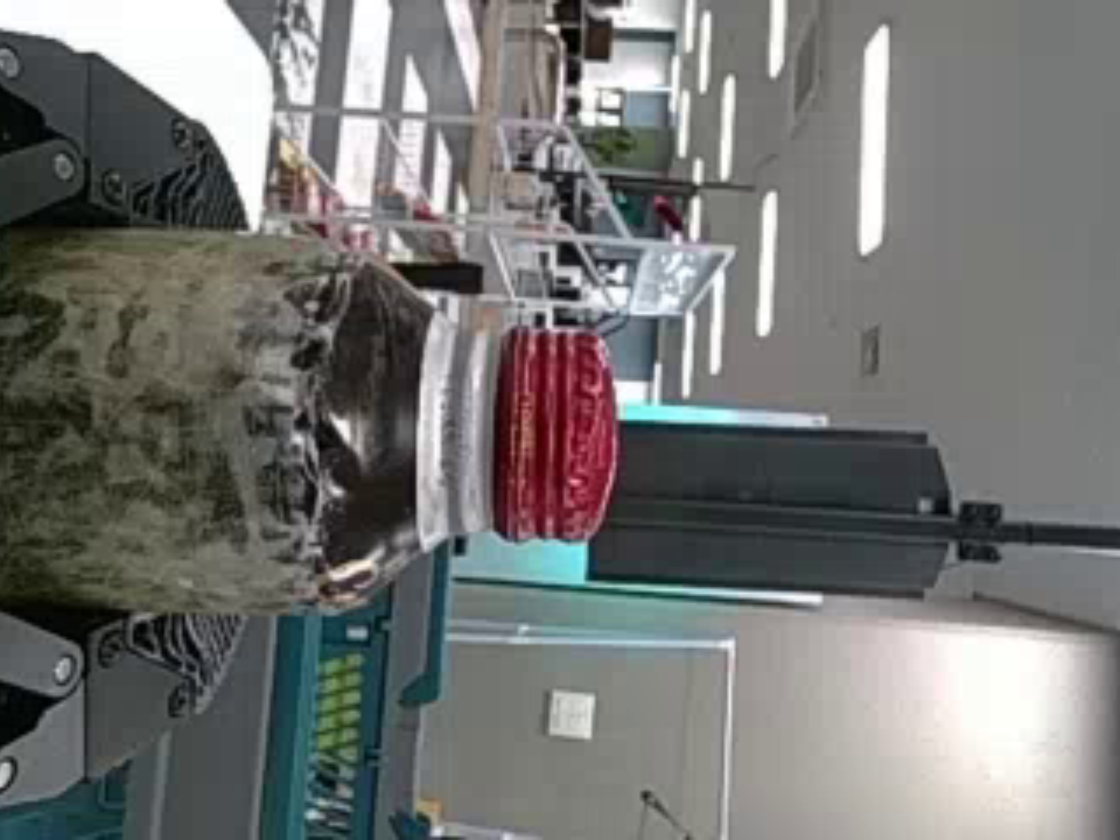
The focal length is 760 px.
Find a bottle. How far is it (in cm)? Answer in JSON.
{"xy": [211, 428], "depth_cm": 11.6}
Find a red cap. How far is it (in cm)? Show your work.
Position in the image: (558, 386)
Edges: (556, 330), (556, 537)
Size in the image = 537 - 330 = 207 px
True size ≈ 3.9 cm
Distance from the camera = focal length · true size / size in the image = 760 · 3.9 / 207 = 14.3 cm
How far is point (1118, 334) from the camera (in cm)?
237.6
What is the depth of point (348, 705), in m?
0.573
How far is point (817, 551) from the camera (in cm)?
152.5
